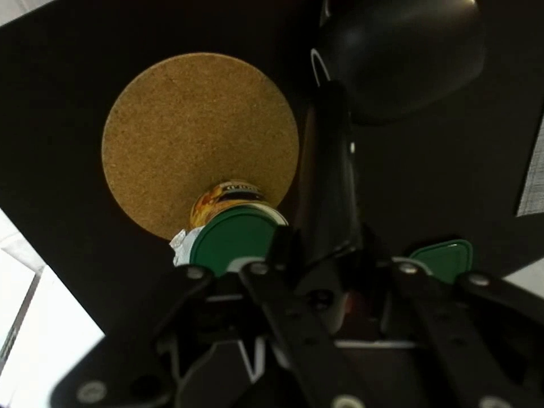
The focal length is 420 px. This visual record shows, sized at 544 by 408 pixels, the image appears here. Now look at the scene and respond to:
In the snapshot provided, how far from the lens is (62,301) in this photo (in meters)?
0.938

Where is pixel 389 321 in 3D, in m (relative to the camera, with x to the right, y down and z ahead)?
(0.032, 0.032, 0.116)

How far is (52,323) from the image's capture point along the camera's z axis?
88.0cm

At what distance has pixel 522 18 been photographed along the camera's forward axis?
422 mm

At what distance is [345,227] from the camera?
14.0 cm

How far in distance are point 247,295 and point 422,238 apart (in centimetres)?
43.2

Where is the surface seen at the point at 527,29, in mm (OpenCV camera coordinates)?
(248, -170, 428)

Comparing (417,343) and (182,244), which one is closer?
(417,343)

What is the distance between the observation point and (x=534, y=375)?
10.7 centimetres

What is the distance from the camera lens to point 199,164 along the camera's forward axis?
14.92 inches

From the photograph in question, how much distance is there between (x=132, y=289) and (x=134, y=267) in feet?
0.089

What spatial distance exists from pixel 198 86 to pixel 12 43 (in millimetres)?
147

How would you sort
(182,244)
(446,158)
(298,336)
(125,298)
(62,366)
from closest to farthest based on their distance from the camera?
(298,336) → (182,244) → (125,298) → (446,158) → (62,366)

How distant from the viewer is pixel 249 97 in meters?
0.368

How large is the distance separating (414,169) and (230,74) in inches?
8.95

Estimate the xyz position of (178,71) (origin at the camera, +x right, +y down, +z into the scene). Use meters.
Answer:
(-0.078, -0.111, 0.343)

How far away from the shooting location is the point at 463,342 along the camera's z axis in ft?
0.305

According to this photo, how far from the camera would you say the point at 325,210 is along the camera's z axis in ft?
0.480

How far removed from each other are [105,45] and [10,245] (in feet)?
3.274

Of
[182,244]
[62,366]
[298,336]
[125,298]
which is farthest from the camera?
[62,366]

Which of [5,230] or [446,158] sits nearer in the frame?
[446,158]

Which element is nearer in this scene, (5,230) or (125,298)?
(125,298)

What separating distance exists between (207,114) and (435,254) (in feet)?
1.054
